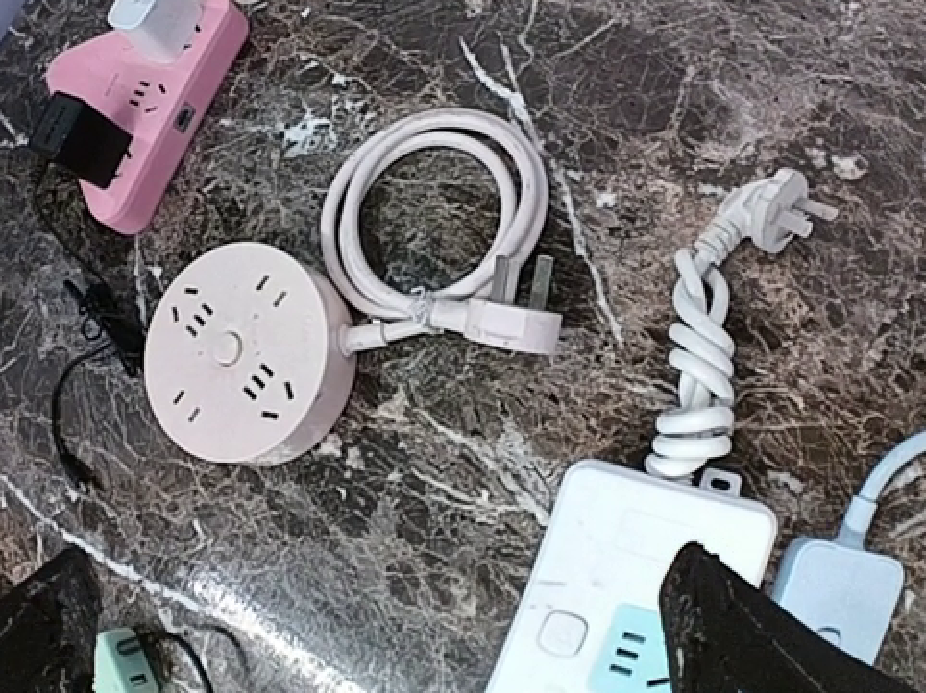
1. Horizontally speaking, is the black adapter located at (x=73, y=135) between the white power strip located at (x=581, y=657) and the left edge of the image?
yes
2. Which of the white power strip or the white plug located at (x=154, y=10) does not have the other one to its right, from the camera's view?
the white power strip
3. Which way should the black adapter slide to reach the farther side edge of the photo, right or left?
right
4. Sweeping your eyes across from the left edge, would the white plug be seen before or after the midpoint?
before
